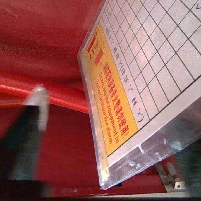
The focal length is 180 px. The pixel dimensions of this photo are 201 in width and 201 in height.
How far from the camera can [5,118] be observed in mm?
227

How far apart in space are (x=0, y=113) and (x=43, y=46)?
0.108 meters

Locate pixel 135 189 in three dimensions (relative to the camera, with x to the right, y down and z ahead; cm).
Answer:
(5.0, 12.7, 26.0)

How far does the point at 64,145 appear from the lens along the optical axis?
0.796ft

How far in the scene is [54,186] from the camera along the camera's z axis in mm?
209

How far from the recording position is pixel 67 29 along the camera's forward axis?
18.3 centimetres

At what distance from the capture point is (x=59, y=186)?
21.2 cm

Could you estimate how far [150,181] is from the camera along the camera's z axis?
0.914ft

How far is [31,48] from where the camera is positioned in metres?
0.188

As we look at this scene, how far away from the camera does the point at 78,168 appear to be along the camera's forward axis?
9.22 inches

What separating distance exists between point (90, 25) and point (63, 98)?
0.079 metres

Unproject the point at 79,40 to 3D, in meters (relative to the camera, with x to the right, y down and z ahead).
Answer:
(-0.023, -0.065, 0.196)

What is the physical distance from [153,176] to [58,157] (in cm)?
15.5

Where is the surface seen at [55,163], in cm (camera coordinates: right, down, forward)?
(-5.6, 8.0, 22.4)

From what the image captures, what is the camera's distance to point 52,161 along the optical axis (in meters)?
0.224
